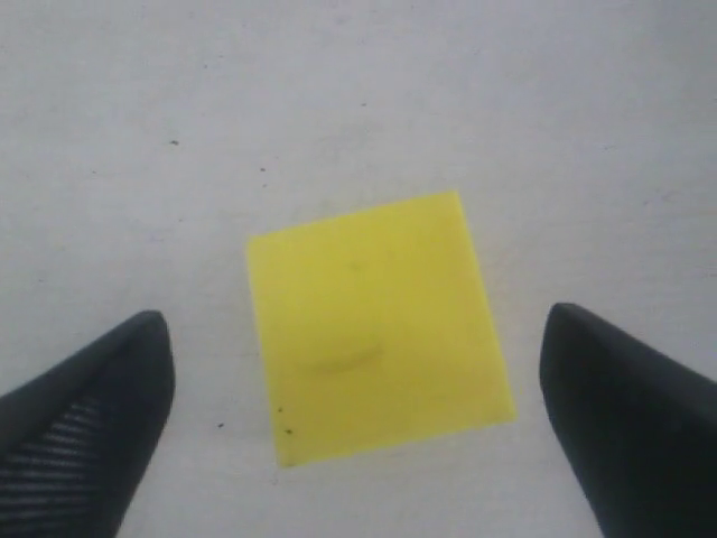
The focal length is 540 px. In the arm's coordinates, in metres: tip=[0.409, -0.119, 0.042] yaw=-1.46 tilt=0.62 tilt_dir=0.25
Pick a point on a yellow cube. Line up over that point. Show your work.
Yellow cube: pixel (382, 350)
Where the gripper would land: (355, 373)
Gap right in the image ≈ 0.008 m
Gap up in the image ≈ 0.005 m
Image right, in the arm's axes = (cos(yaw), sin(yaw)) = (cos(-1.46), sin(-1.46)) = (0.111, -0.994)
Image up, in the arm's axes = (-sin(yaw), cos(yaw)) = (0.994, 0.111)
Move = gap right · image right + gap up · image up = 0.008 · (0.111, -0.994) + 0.005 · (0.994, 0.111) = (0.006, -0.007) m
Goal = tip + move = (0.409, -0.119) + (0.006, -0.007) = (0.415, -0.126) m
Length of the move = √(0.006² + (-0.007)²) = 0.009 m
Lined up before the move (within 0.02 m)? 0.009 < 0.02, so yes
